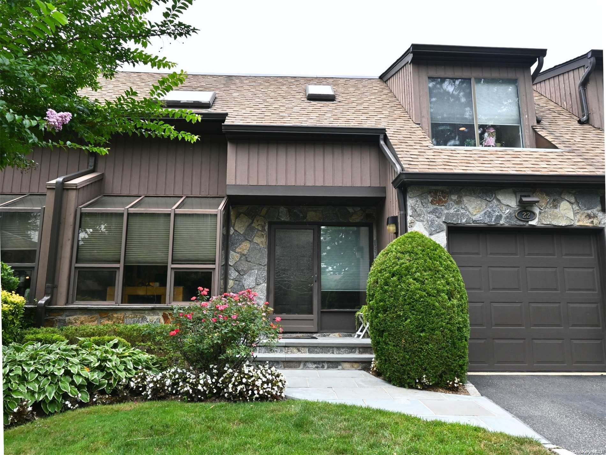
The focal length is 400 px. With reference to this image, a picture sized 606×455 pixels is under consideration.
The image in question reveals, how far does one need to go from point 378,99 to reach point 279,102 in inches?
89.1

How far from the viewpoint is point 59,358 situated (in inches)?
171

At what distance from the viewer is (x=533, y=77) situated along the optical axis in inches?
316

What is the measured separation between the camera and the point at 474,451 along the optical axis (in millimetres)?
3098

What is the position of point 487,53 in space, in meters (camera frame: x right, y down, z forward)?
(3.57, -3.36, 7.70)

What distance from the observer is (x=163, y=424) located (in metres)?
3.53

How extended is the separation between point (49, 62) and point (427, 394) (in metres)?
5.04

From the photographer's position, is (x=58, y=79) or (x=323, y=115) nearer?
(x=58, y=79)

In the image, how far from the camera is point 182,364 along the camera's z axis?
4.74 metres

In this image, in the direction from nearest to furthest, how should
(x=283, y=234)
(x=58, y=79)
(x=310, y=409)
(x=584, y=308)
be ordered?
1. (x=58, y=79)
2. (x=310, y=409)
3. (x=584, y=308)
4. (x=283, y=234)

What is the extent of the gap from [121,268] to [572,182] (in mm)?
7230

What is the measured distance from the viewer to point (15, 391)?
3896mm

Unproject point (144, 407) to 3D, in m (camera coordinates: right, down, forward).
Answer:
(-1.61, 1.83, 4.04)

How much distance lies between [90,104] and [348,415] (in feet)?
12.1

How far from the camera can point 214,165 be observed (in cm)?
783

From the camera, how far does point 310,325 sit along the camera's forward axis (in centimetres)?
736

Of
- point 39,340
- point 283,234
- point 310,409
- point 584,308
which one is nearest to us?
point 310,409

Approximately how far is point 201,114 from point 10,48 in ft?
15.7

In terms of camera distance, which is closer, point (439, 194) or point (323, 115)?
point (439, 194)

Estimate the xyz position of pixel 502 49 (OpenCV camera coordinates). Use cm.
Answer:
(384, -344, 768)

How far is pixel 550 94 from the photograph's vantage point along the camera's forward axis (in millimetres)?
9273

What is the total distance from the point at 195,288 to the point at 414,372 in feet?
12.3
